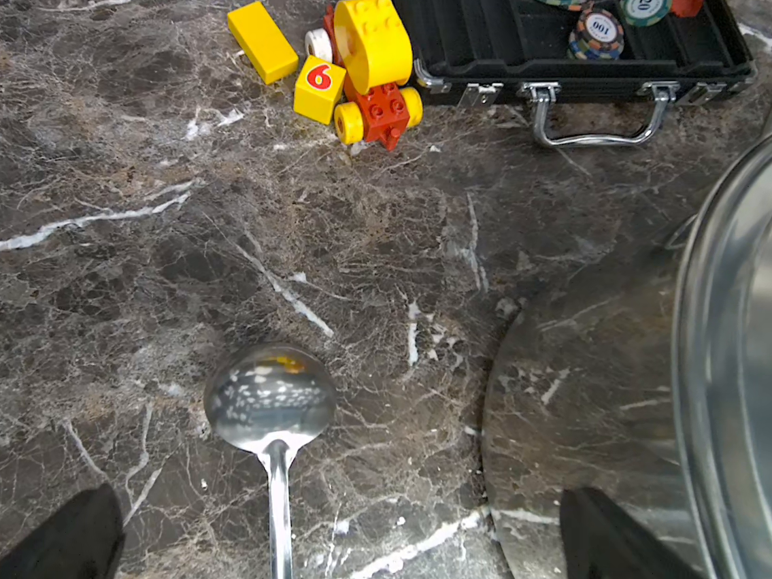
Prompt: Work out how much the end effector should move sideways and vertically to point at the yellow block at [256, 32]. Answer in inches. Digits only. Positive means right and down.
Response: -2.4, -2.7

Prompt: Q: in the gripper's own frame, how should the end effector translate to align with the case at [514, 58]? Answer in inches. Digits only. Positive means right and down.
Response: 5.6, -1.9

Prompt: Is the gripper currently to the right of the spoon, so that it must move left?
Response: yes

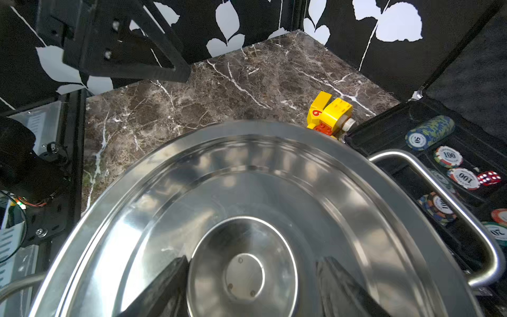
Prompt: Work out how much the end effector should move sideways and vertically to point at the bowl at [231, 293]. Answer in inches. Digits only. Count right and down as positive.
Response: -0.5, 0.7

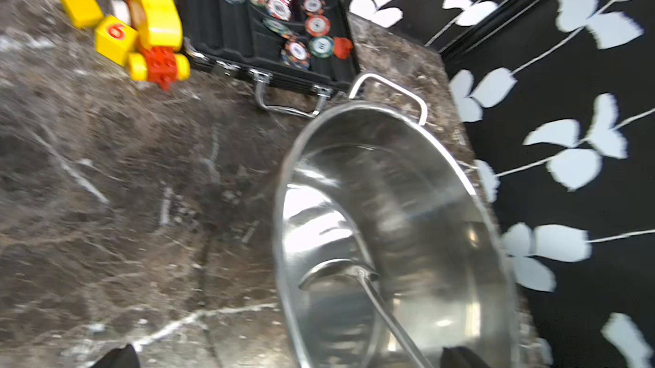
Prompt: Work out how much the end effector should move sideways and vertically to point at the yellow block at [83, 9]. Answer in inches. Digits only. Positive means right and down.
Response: -8.5, -3.6

